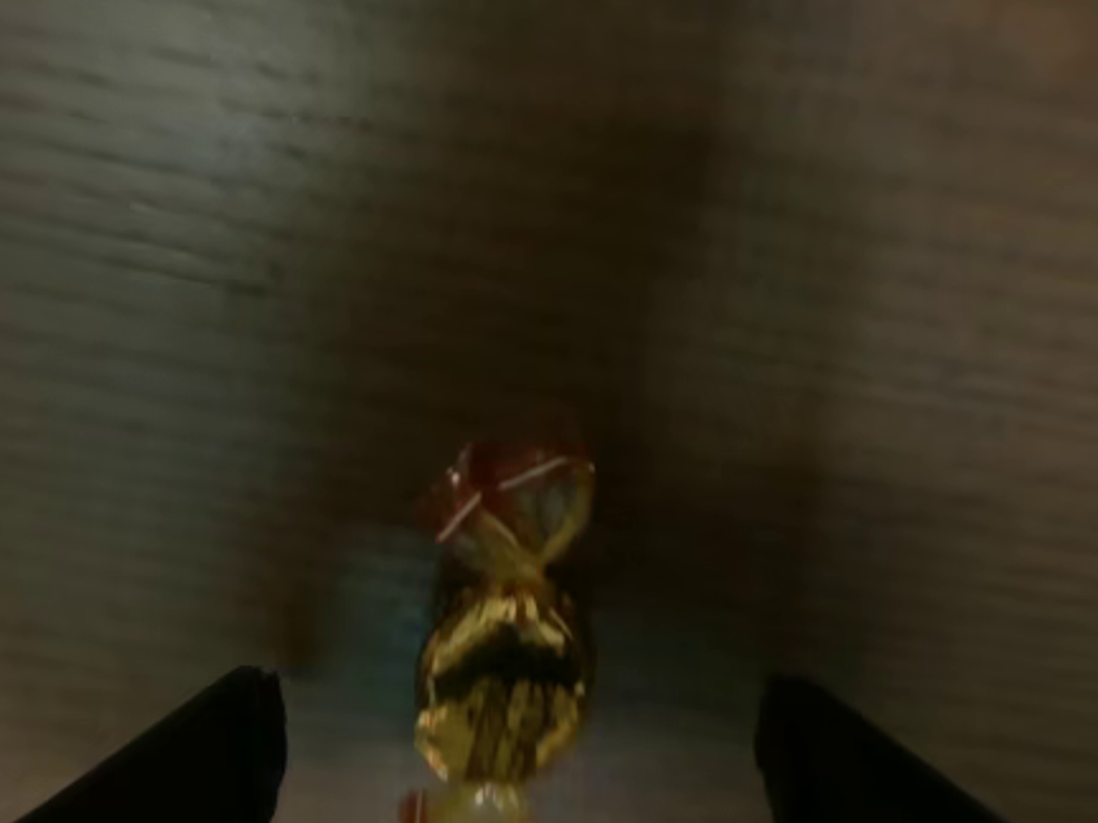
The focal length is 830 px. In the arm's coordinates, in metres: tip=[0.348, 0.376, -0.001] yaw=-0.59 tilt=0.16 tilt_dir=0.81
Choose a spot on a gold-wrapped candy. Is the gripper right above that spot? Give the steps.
Gold-wrapped candy: at (504, 654)
Where the gripper would land: (534, 673)
Offset right in the picture ≈ -0.004 m
Offset up in the picture ≈ 0.006 m
Picture right, in the arm's axes = (cos(yaw), sin(yaw)) = (cos(-0.59), sin(-0.59)) = (0.831, -0.556)
Picture up, in the arm's axes = (-sin(yaw), cos(yaw)) = (0.556, 0.831)
Move = offset right × picture right + offset up × picture up = -0.004 × (0.831, -0.556) + 0.006 × (0.556, 0.831) = (0.000, 0.007) m
New position = tip + move = (0.348, 0.376) + (0.000, 0.007) = (0.348, 0.383) m
Distance to move = √(0.000² + 0.007²) = 0.007 m
Lined up (within 0.02 m)? 0.007 < 0.02, so yes
